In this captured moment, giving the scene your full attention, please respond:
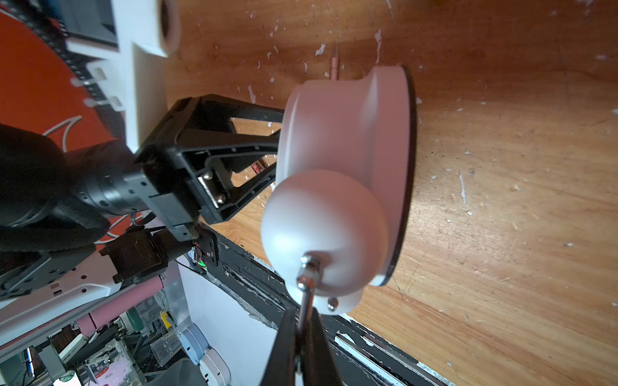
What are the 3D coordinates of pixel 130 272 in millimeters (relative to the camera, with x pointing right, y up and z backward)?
(-290, -120, -359)

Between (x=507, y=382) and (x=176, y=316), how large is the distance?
0.782 m

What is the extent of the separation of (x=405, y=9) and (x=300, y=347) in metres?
0.199

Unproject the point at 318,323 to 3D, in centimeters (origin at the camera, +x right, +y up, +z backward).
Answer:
(0.3, -4.5, -8.4)

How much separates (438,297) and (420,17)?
209mm

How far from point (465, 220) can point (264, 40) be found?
9.56 inches

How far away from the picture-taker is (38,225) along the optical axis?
0.162 m

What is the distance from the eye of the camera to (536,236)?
0.156 metres

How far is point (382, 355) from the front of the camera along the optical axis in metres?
0.268

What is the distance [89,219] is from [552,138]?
0.324m

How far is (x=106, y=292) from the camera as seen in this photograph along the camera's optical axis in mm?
335

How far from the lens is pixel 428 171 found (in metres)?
0.182

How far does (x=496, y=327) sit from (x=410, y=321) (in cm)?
6.9

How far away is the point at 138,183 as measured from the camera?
0.465ft

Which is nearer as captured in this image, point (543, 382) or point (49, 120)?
point (543, 382)

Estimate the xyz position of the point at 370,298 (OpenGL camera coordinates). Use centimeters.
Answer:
(6.7, -10.8, -25.4)

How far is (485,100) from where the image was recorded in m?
0.150

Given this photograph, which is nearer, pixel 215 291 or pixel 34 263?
pixel 34 263

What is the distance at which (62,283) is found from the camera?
0.297 meters

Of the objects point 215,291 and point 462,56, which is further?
point 215,291

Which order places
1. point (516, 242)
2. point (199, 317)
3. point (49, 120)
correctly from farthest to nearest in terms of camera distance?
1. point (199, 317)
2. point (49, 120)
3. point (516, 242)

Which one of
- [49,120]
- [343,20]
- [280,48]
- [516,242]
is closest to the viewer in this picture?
[516,242]

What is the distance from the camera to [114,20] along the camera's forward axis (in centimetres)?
10.8
